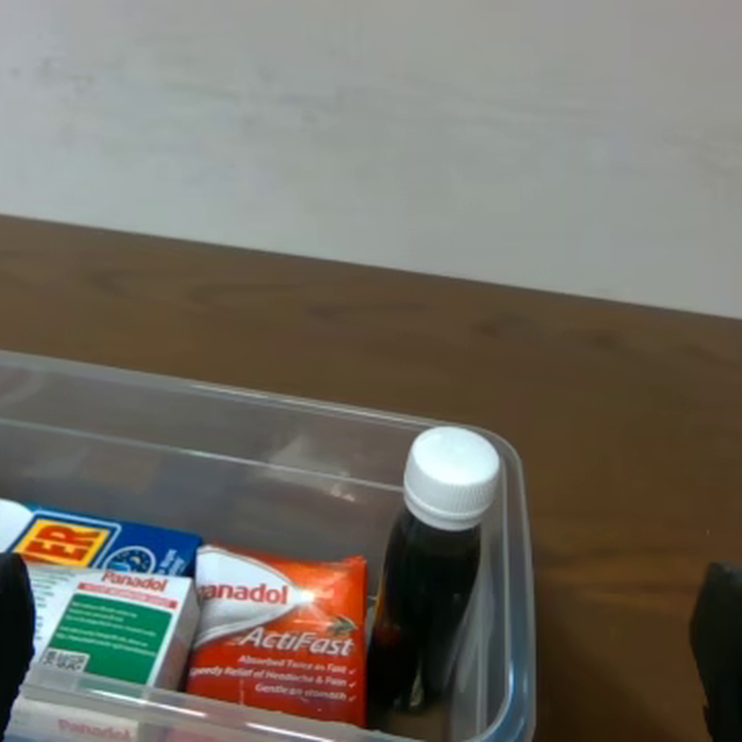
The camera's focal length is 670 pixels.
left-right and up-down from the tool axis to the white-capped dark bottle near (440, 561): Right: 25 millimeters and down: 75 millimeters
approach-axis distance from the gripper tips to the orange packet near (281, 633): 103 millimeters
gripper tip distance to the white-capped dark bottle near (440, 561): 127 millimeters
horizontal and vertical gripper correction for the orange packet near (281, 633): Left: 29 millimeters and down: 112 millimeters
